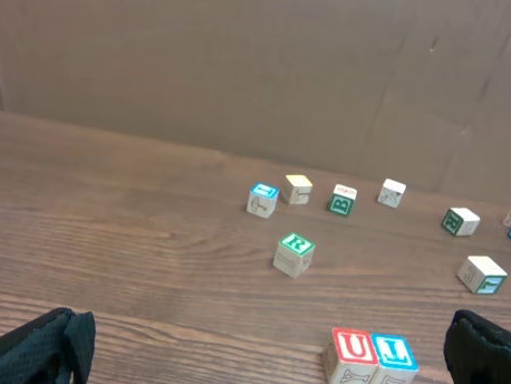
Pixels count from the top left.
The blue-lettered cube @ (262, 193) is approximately 3.5 cm in width.
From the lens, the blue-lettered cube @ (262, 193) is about 45.0 cm away.
